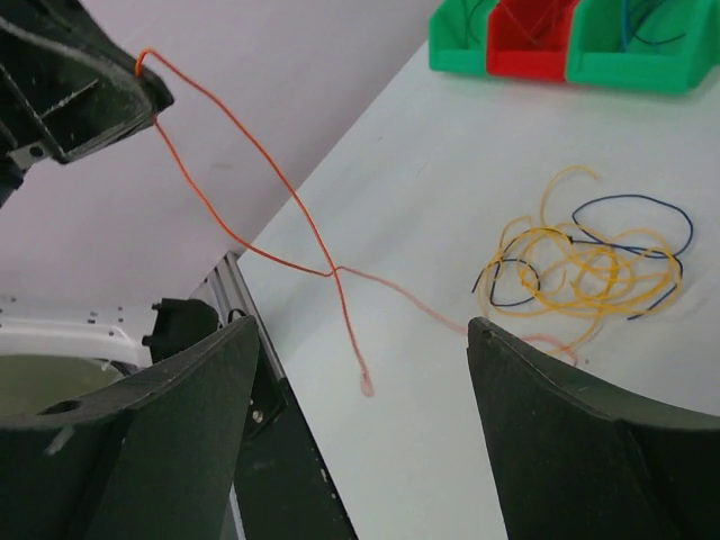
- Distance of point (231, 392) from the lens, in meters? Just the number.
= 0.119
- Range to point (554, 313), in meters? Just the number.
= 0.373
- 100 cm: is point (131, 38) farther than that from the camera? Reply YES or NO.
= NO.
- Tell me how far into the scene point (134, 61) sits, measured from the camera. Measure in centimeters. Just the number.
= 20.7
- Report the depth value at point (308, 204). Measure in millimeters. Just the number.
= 739
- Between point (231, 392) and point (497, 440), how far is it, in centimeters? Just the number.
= 7.2
